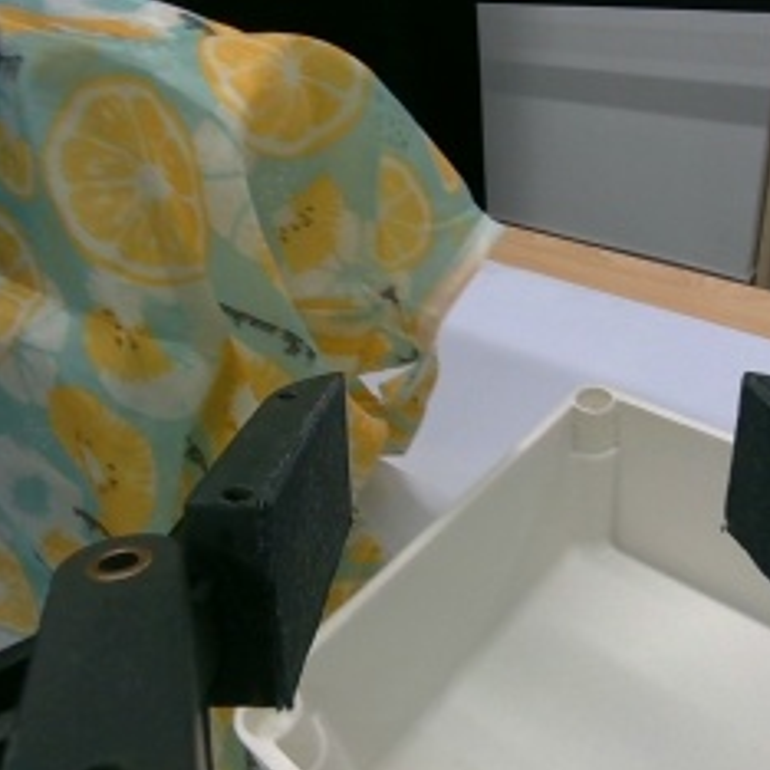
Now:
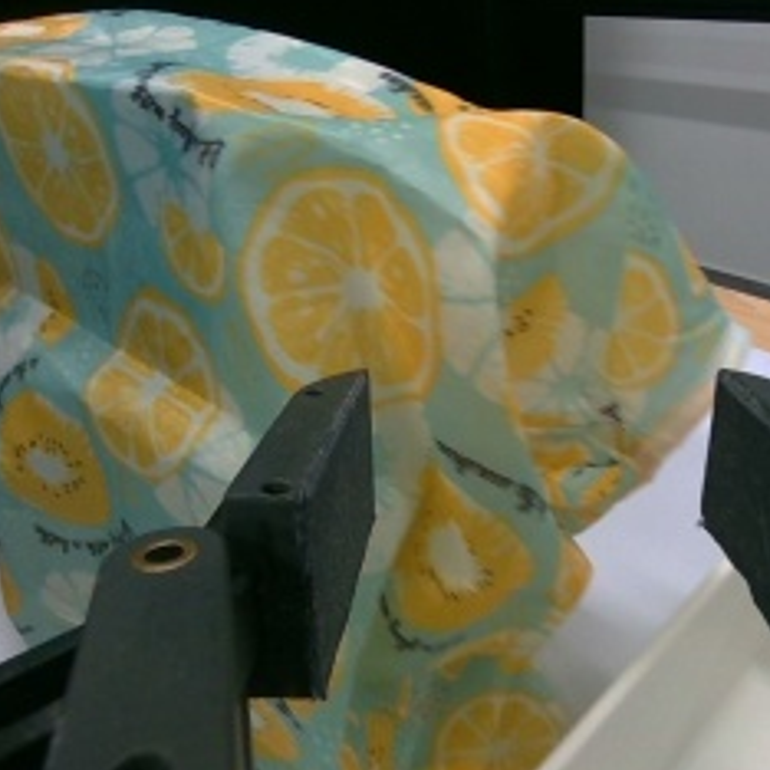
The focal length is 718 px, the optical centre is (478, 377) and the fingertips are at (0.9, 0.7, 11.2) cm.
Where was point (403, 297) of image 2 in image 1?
[178, 181]
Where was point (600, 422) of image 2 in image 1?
[383, 305]
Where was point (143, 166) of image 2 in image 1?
out of view
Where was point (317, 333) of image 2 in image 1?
[116, 217]
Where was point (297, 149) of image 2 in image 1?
[82, 61]
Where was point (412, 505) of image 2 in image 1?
[213, 368]
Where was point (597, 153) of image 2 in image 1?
[345, 70]
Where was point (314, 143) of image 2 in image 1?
[94, 55]
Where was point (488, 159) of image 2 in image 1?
[239, 67]
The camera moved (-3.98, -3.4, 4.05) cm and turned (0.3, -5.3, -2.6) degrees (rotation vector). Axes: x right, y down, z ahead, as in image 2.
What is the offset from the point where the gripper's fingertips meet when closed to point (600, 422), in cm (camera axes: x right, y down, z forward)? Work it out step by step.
In image 1: (383, 305)
Lens distortion: small
With the camera's turn undone = (383, 305) rotated by (-0.3, 5.3, 2.6) degrees = (453, 307)
Disparity in x = 453 − 600 = -147 px
Pixels from centre = 453 − 478 = -25 px
Depth = (focal length × move right − pixels from centre × move ahead) / disparity = (718 × (-3.98) − (-25) × 4.05) / (-147) = (-2857.64 − (-101.25)) / (-147) = -2756.39 / (-147) = 18.8 cm
Right of the camera = (x − centre x) × depth / focal length = (600 − 478) × 18.8 / 718 = 3.2 cm
Down from the camera = (y − centre y) × depth / focal length = (422 − 377) × 18.8 / 718 = 1.2 cm
Offset = (right, down, depth) − fingertips = (3.2, 1.2, 18.8) − (0.9, 0.7, 11.2) = (2.3, 0.5, 7.6) cm
Is that point where the fingertips would close? no
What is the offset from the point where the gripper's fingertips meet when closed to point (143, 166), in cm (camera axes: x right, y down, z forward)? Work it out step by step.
In image 1: out of view, so can't triangulate
Estimated depth ≈ 17.8 cm
Right of the camera = (x − centre x) × depth / focal length = (143 − 478) × 17.8 / 718 = -8.3 cm
Down from the camera = (y − centre y) × depth / focal length = (166 − 377) × 17.8 / 718 = -5.2 cm
Offset = (right, down, depth) − fingertips = (-8.3, -5.2, 17.8) − (0.9, 0.7, 11.2) = (-9.2, -5.9, 6.6) cm
Is that point where the fingertips would close? no
